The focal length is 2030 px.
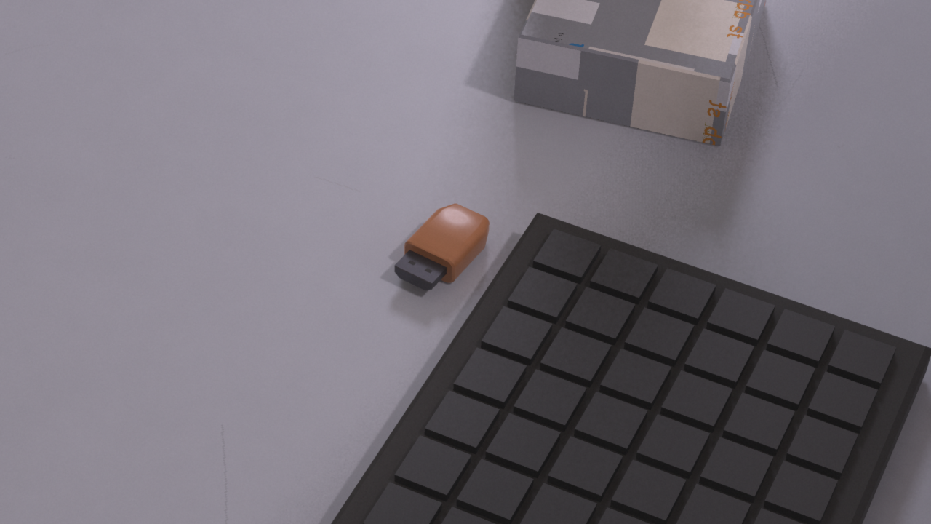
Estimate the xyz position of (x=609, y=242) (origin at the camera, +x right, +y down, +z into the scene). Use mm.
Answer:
(45, -6, 634)

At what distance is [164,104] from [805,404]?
0.247 metres

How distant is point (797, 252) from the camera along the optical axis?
2.147 feet

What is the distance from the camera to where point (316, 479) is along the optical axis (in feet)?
1.902

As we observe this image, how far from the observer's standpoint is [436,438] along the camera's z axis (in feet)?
1.882

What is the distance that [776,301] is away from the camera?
61.8 centimetres

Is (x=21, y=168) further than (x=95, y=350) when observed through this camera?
Yes

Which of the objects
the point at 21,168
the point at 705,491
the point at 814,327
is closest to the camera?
the point at 705,491

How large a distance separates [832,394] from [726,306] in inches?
1.75

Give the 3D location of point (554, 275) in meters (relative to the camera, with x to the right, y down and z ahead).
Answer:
(0.027, 0.004, 0.623)

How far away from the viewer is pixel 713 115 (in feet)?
2.234

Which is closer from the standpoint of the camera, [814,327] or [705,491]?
[705,491]

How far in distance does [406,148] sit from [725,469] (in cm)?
17.7

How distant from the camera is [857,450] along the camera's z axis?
0.577 meters

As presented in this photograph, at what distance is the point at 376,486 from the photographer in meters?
0.561

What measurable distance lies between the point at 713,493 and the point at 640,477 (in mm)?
21

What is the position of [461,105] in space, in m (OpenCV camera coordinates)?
(-0.001, -0.054, 0.700)

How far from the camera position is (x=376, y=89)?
2.313ft

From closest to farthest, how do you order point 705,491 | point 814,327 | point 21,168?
point 705,491, point 814,327, point 21,168

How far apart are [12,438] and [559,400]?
15.8 cm

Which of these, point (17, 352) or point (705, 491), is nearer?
point (705, 491)

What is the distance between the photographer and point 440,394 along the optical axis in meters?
0.586

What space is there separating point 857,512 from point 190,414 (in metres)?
0.194
